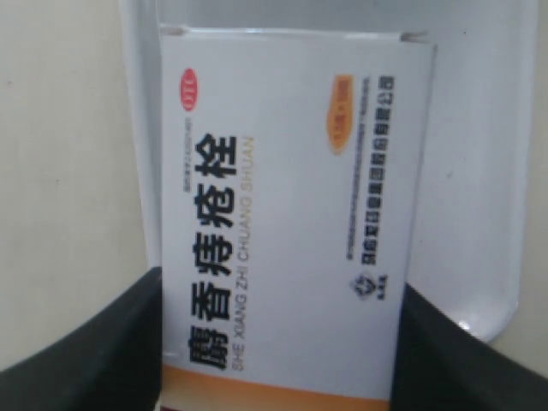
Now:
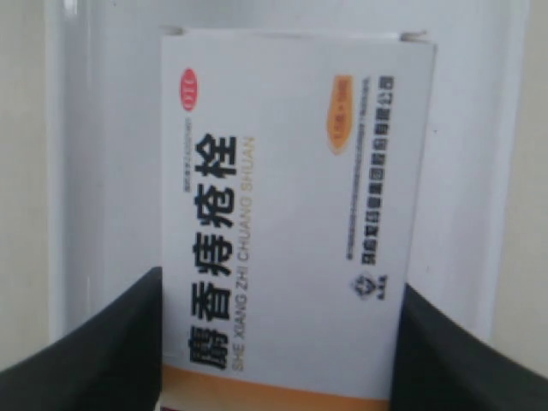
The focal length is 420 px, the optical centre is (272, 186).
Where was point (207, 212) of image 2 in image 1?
moved
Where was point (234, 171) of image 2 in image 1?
moved
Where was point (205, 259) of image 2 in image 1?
moved
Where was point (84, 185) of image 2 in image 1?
[157, 118]
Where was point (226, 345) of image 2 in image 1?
moved
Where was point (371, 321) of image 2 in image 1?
moved
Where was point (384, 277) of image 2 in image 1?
moved
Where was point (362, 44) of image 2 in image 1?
moved
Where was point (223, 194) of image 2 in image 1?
moved
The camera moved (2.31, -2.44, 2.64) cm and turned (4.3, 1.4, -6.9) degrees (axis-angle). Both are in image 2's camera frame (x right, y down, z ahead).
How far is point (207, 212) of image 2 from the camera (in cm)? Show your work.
In image 1: it moved, so can't triangulate
Depth ≈ 9.7 cm
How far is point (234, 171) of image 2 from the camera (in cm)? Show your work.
In image 1: it moved, so can't triangulate
Depth ≈ 9.4 cm
